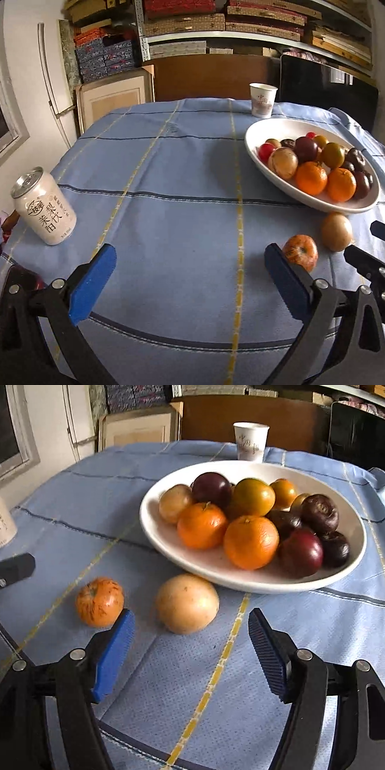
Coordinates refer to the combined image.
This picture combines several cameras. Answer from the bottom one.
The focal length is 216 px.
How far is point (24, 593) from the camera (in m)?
0.191
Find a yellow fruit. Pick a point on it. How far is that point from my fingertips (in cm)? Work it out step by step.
Where the fingertips would meet: at (194, 616), depth ~ 12.9 cm
Yellow fruit: at (188, 602), depth ~ 14.2 cm
Forward = object depth - fingertip depth = 14.2 - 12.9 = 1.3 cm
Right of the fingertips ~ -0.4 cm
Down from the fingertips ~ -0.6 cm
Straight-line distance = sqrt(forward**2 + right**2 + down**2) = sqrt(1.3**2 + (-0.4)**2 + (-0.6)**2) = 1.5 cm
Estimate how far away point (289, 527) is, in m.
0.177
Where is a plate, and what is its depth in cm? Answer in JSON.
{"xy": [356, 542], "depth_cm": 17.3}
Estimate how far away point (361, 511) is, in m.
0.272
